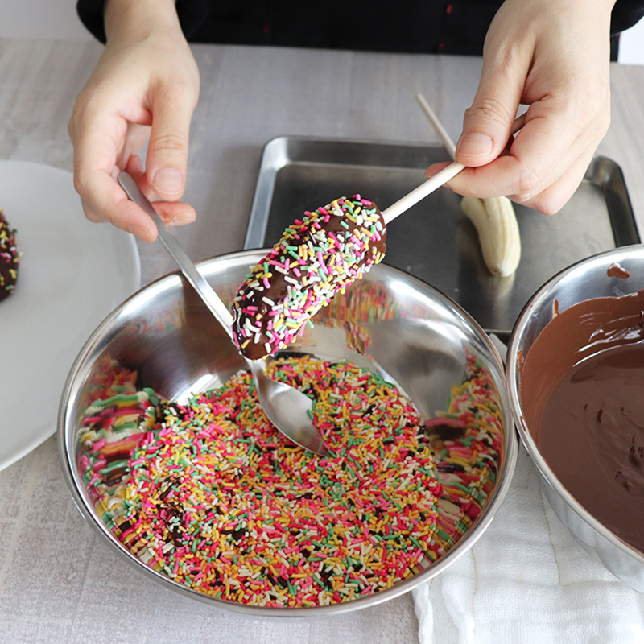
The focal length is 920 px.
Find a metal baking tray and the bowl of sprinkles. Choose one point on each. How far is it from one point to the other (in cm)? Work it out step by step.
Metal baking tray: pixel (440, 220), depth ≈ 60.3 cm
Bowl of sprinkles: pixel (278, 493), depth ≈ 45.6 cm
Offset across the image ≈ 18.2 cm
Depth offset = 60.3 - 45.6 = 14.7 cm
Distance = √(offset across the image² + depth offset²) = √(18.2² + 14.7²) = 23.4 cm
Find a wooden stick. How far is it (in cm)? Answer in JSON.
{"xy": [437, 176], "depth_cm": 44.4}
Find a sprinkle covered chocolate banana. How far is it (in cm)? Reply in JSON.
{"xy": [306, 272], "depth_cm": 41.5}
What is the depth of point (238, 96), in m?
0.693
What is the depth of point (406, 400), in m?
0.497
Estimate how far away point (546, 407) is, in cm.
45.9
